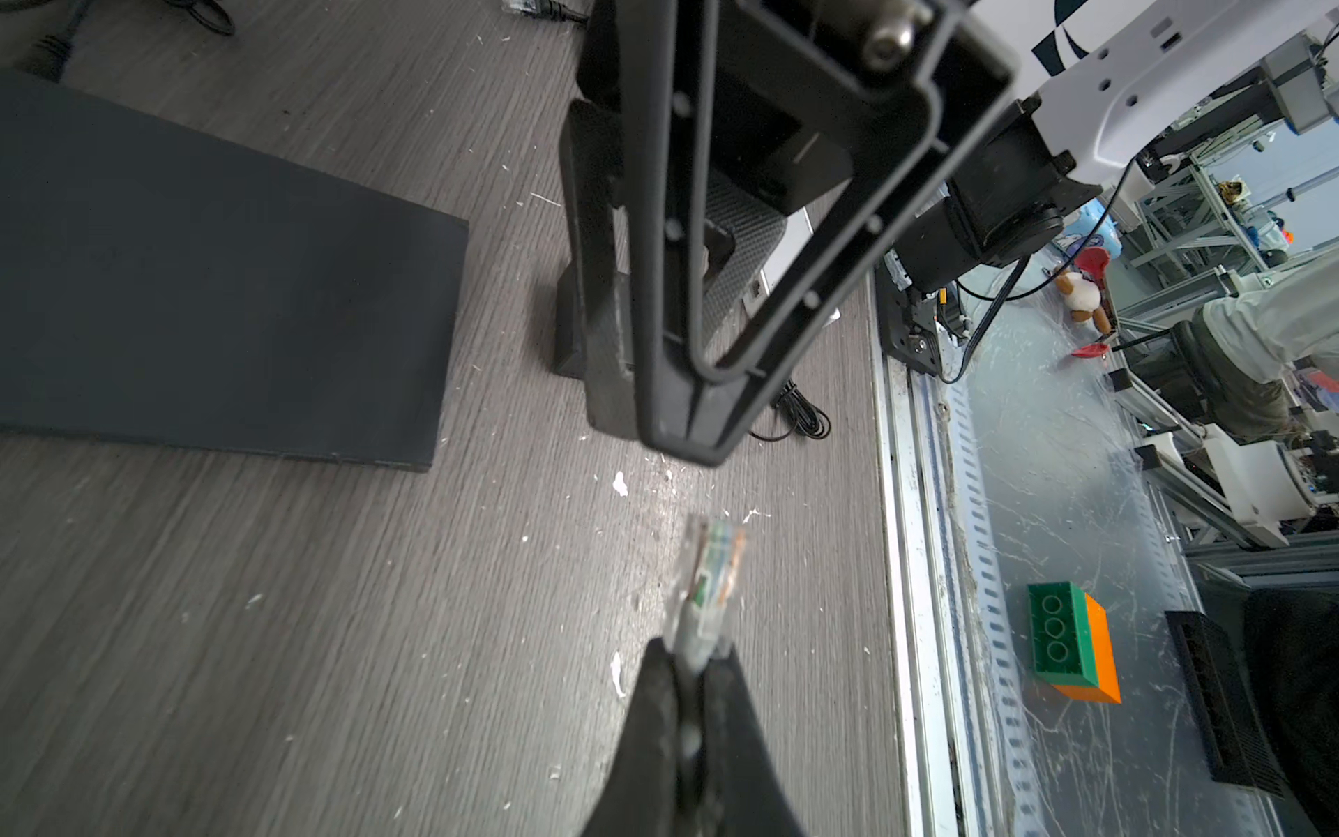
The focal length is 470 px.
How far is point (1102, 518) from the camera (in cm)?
50.6
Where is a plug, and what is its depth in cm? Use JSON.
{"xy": [713, 576], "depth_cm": 8.2}
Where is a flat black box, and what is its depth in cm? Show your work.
Pixel: (217, 290)
Edges: (205, 448), (235, 144)
Size in the image = sqrt((235 - 205)**2 + (448 - 144)**2) = 305 px
Real size ~ 10.2 cm
Depth = focal length * real size / size in the image = 470 * 10.2 / 305 = 15.7 cm
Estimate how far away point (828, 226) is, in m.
0.086
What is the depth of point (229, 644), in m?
0.141
